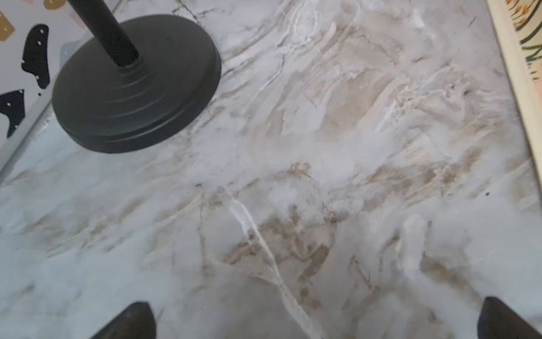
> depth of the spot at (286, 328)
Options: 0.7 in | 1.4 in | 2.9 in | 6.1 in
6.1 in
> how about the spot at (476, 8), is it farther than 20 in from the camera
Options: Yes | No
No
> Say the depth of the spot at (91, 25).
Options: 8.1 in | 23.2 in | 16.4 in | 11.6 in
8.1 in
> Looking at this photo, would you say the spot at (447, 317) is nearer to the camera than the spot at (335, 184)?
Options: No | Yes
Yes
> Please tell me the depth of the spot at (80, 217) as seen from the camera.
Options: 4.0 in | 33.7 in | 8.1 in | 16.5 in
8.1 in
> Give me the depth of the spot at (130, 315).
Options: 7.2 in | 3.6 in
3.6 in
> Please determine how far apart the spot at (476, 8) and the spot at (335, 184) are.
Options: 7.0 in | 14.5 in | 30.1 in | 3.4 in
7.0 in
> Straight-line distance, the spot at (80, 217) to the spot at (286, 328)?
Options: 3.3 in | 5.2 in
5.2 in
